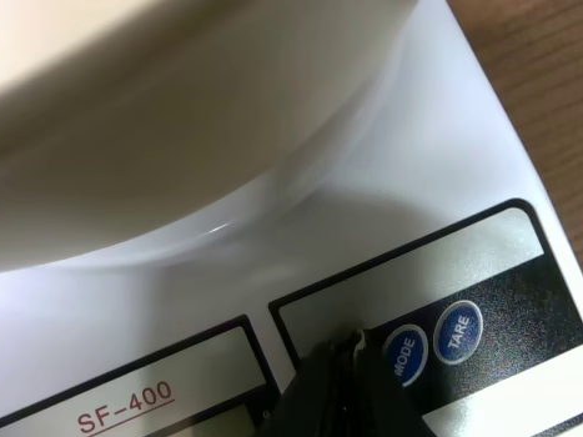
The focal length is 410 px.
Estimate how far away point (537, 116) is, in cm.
12.2
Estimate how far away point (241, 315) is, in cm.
9.7
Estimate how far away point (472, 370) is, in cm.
9.7
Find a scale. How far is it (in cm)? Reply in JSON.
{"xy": [137, 356], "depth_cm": 9.6}
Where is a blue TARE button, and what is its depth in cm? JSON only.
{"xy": [460, 325], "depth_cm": 9.7}
